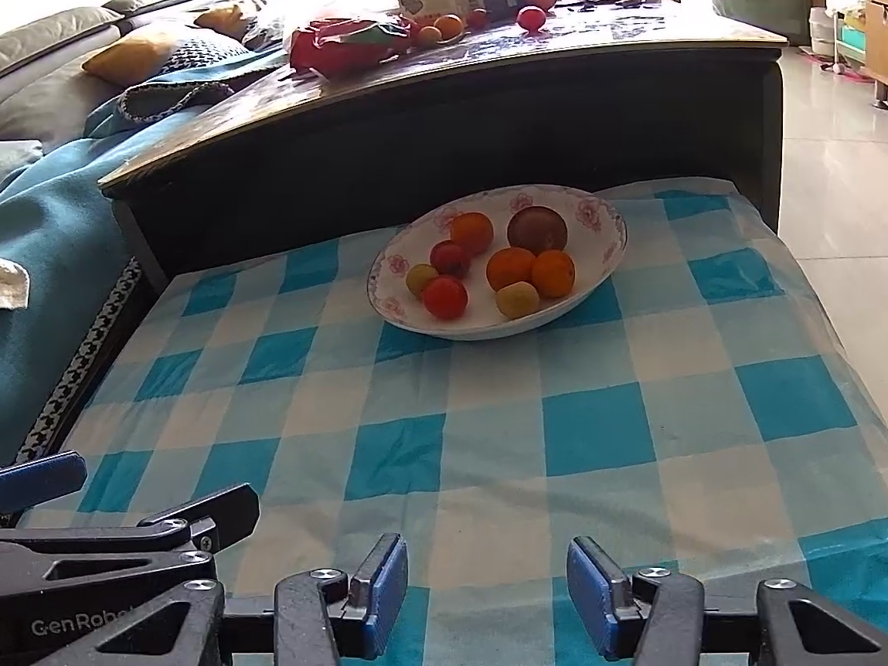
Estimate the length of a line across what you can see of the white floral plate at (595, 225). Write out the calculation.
Physical size ~ 17.4 cm
Edges: (367, 289), (626, 237)
Size in the image = sqrt((626 - 367)**2 + (289 - 237)**2) = 264 px
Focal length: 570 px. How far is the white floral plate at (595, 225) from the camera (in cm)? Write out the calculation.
Distance = focal length * physical size / size in the image = 570 * 17.4 / 264 = 37.6 cm
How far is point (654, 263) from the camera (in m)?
0.369
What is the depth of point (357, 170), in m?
0.439
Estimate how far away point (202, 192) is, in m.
0.453
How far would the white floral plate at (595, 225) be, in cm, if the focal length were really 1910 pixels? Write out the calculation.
Distance = focal length * physical size / size in the image = 1910 * 17.4 / 264 = 125.9 cm
